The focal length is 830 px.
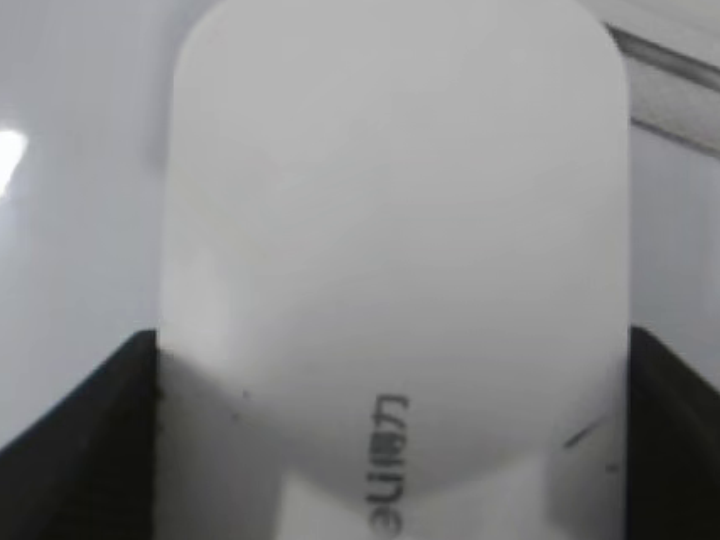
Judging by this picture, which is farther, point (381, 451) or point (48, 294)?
point (48, 294)

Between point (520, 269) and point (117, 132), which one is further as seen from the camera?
point (117, 132)

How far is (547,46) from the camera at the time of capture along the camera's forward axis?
0.352 ft

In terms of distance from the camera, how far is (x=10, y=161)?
0.148 m

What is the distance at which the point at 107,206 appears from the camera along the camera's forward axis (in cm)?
14.8

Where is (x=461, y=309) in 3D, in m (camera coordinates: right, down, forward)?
(0.013, 0.005, 0.107)

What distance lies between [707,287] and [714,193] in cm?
1.6

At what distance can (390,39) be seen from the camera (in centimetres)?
10.8

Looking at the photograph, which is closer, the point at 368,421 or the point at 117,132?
the point at 368,421

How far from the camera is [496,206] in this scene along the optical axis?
0.107 meters

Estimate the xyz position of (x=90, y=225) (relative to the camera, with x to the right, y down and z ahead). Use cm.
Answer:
(-4.8, -0.8, 14.8)

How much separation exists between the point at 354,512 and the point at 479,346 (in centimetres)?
2.6

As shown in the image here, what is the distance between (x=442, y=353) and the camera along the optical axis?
107 mm

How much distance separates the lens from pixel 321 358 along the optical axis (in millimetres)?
108

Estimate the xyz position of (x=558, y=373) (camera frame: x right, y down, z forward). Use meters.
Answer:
(0.026, 0.013, 0.107)

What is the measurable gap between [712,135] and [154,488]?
0.332 ft

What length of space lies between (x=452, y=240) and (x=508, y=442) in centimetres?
2.7

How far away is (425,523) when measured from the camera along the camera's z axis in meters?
0.107

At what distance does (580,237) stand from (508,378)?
0.068 feet

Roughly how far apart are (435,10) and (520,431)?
56 millimetres

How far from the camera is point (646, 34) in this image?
0.435ft
